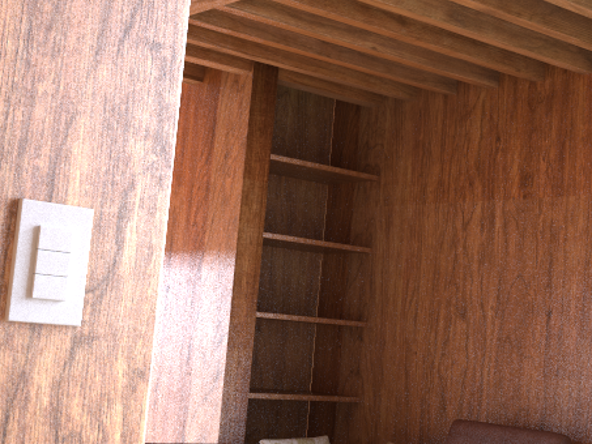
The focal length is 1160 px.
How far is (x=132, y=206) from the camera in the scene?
1.29m

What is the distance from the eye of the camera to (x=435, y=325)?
5.52 m

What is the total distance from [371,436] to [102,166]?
4.69 metres

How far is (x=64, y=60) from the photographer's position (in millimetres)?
1245

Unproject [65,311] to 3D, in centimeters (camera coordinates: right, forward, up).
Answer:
(-24, 123, -9)

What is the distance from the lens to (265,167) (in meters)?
5.55

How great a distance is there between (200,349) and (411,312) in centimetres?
103

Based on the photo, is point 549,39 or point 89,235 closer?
point 89,235

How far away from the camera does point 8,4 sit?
1.21 meters

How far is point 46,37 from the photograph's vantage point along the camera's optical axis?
4.04 ft

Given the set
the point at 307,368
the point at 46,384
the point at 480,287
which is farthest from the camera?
the point at 307,368

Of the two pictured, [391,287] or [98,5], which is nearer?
[98,5]

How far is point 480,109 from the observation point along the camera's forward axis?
17.9 feet

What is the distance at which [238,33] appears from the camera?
4844 millimetres

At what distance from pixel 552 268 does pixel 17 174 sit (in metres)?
4.04

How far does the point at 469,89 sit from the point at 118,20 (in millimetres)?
4397

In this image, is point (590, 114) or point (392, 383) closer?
point (590, 114)

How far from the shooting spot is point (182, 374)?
5665 millimetres

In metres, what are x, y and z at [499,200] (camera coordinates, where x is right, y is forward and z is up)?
(0.94, 5.29, 0.10)

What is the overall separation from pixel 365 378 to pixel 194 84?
68.1 inches

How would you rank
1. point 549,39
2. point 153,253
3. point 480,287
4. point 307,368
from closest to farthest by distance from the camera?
point 153,253 < point 549,39 < point 480,287 < point 307,368

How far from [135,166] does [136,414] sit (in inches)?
10.7

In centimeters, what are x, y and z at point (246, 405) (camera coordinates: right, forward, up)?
(-23, 545, -85)
